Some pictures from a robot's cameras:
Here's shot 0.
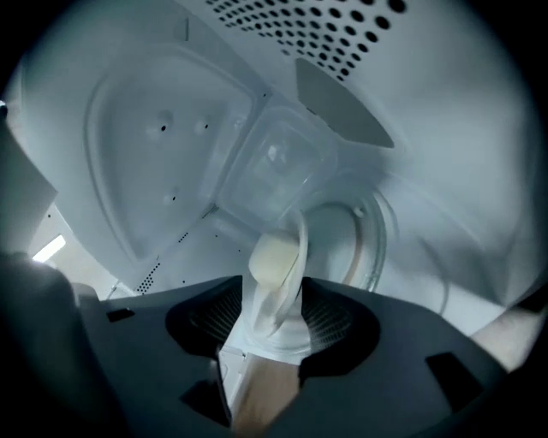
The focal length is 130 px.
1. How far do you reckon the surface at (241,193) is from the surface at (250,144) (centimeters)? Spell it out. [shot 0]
Eleven centimetres
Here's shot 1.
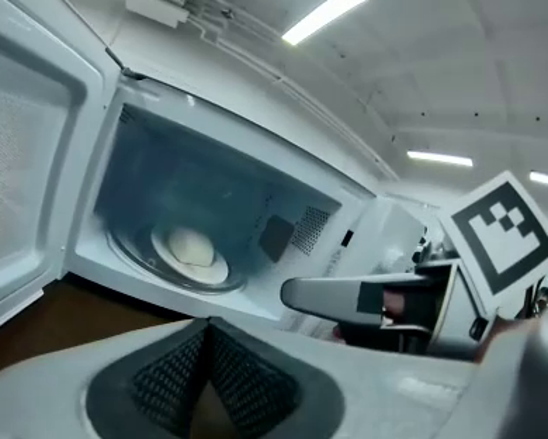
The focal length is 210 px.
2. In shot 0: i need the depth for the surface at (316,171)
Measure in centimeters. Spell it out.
Twenty-four centimetres
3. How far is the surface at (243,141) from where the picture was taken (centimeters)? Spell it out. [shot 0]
Twenty-two centimetres
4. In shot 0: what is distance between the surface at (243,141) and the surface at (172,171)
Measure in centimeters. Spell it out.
Fourteen centimetres
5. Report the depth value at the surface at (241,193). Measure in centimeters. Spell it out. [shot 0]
Thirty centimetres
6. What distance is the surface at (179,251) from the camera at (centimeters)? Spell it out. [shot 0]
Twenty-one centimetres
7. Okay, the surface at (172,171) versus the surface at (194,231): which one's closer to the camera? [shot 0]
The surface at (172,171)
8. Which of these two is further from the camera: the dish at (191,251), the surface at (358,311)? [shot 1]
The dish at (191,251)
